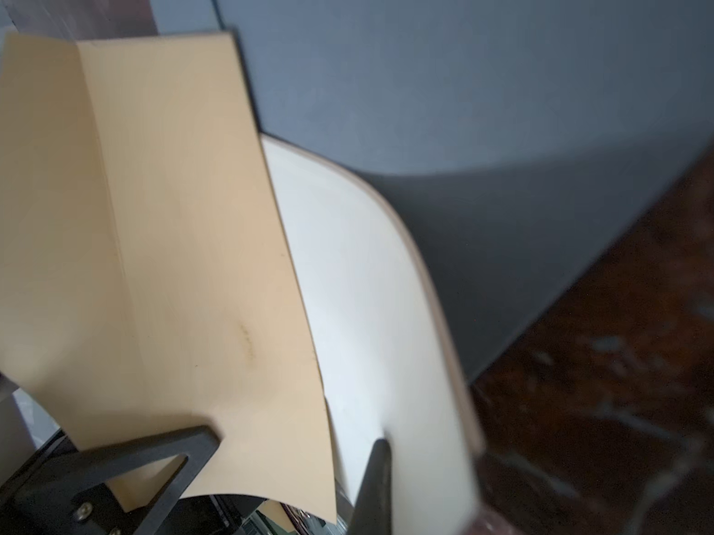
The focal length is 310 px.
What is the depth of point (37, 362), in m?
0.139
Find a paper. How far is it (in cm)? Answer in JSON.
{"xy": [132, 299], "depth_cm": 15.0}
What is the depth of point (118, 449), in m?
0.161
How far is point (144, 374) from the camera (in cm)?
16.4
